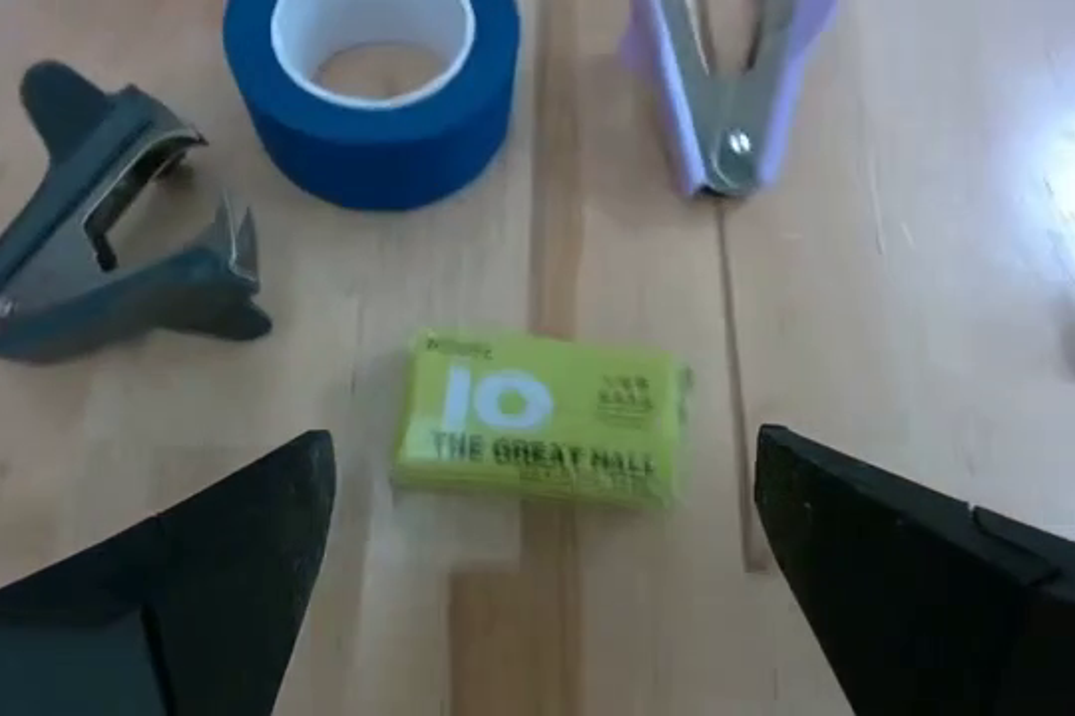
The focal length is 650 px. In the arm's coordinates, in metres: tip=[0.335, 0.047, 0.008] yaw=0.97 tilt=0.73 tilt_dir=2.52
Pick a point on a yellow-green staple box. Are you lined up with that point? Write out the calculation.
Yellow-green staple box: pixel (542, 420)
Going straight down, the gripper lands at: (554, 474)
Offset right in the picture ≈ -0.002 m
Offset up in the picture ≈ 0.010 m
Picture right, in the arm's axes = (cos(yaw), sin(yaw)) = (cos(0.97), sin(0.97)) = (0.565, 0.825)
Picture up, in the arm's axes = (-sin(yaw), cos(yaw)) = (-0.825, 0.565)
Move = offset right × picture right + offset up × picture up = -0.002 × (0.565, 0.825) + 0.010 × (-0.825, 0.565) = (-0.009, 0.004) m
Goal = tip + move = (0.335, 0.047) + (-0.009, 0.004) = (0.326, 0.051) m
Length of the move = √((-0.009)² + 0.004²) = 0.010 m
Lined up (within 0.02 m)? 0.010 < 0.02, so yes
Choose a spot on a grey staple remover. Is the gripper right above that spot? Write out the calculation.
Grey staple remover: pixel (54, 249)
Going straight down, the gripper lands at: (554, 474)
Offset right in the picture ≈ -0.090 m
Offset up in the picture ≈ 0.037 m
Picture right, in the arm's axes = (cos(yaw), sin(yaw)) = (cos(0.97), sin(0.97)) = (0.565, 0.825)
Picture up, in the arm's axes = (-sin(yaw), cos(yaw)) = (-0.825, 0.565)
Move = offset right × picture right + offset up × picture up = -0.090 × (0.565, 0.825) + 0.037 × (-0.825, 0.565) = (-0.081, -0.053) m
Goal = tip + move = (0.335, 0.047) + (-0.081, -0.053) = (0.254, -0.006) m
Length of the move = √((-0.081)² + (-0.053)²) = 0.097 m
Lined up (within 0.02 m)? 0.097 ≥ 0.02, so no
